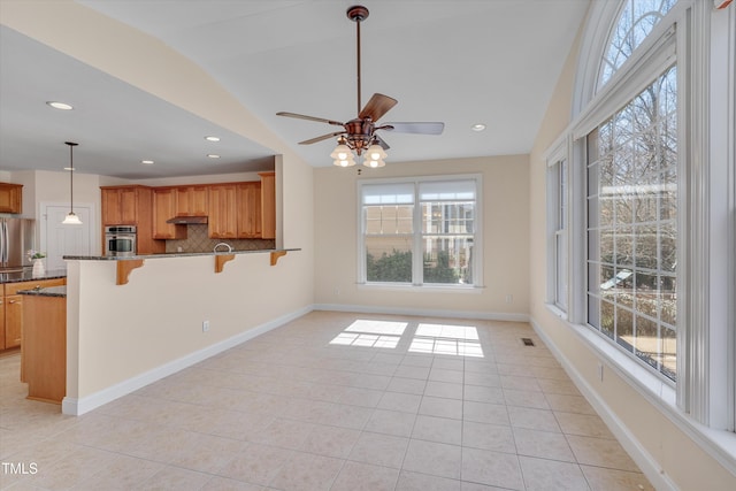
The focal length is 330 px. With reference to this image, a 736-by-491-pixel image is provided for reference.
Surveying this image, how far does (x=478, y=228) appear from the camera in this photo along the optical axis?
17.4 feet

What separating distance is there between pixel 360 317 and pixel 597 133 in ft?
13.1

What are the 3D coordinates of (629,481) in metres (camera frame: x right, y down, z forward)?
(1.41, 1.27, 1.77)

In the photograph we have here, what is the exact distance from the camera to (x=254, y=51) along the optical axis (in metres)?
3.08

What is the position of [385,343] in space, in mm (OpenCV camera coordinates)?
(226, 1242, 4191)

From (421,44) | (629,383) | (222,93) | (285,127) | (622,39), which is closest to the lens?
(629,383)

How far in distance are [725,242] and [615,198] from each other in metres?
1.11

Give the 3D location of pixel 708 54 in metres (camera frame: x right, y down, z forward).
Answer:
(1.41, -0.79, 1.37)

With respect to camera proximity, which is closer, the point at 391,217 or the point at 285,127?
the point at 285,127

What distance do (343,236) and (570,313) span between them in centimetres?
378

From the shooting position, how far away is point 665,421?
166cm

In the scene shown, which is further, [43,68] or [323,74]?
[323,74]

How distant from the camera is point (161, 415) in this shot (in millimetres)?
2471

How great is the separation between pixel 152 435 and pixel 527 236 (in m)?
5.09

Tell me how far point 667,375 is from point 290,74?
151 inches

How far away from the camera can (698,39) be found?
55.5 inches

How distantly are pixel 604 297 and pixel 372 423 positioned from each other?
6.77 feet

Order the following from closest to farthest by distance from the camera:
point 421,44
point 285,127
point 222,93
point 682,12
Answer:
1. point 682,12
2. point 421,44
3. point 222,93
4. point 285,127

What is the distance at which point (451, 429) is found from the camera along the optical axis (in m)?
2.28

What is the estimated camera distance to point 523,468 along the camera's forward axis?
6.18 feet

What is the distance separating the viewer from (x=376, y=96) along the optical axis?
84.4 inches

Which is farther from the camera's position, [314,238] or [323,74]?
[314,238]

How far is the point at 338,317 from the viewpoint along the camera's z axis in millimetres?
5465
